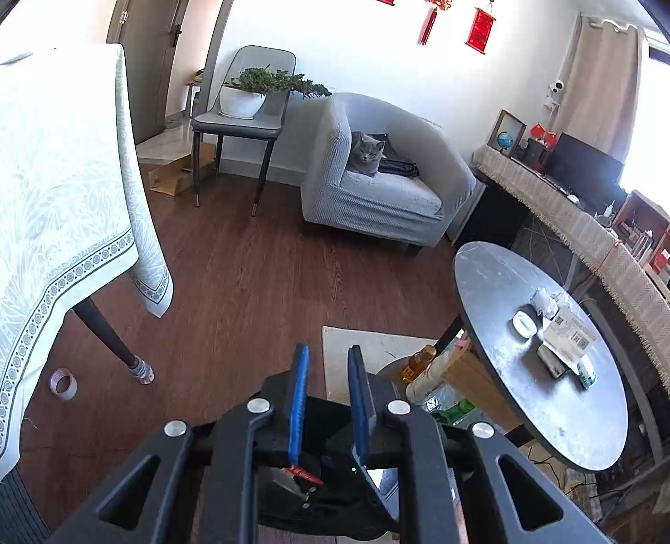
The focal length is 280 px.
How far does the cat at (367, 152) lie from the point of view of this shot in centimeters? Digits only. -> 98.8
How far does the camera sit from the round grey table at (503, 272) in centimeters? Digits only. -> 43.0
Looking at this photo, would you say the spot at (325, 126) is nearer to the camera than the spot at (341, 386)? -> No
